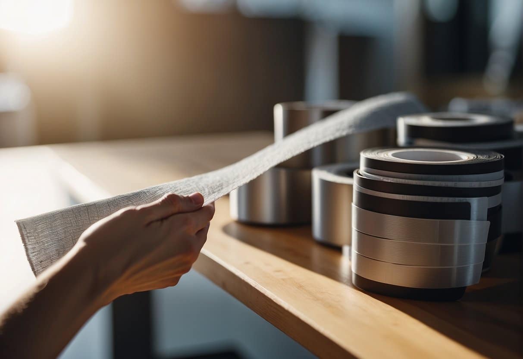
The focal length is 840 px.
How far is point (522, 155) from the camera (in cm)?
89.7
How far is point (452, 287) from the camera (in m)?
0.737
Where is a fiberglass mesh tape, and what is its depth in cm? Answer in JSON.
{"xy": [211, 184], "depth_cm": 90.8}
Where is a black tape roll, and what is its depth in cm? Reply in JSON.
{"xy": [424, 188], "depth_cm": 72.6}
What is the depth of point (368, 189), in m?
0.756
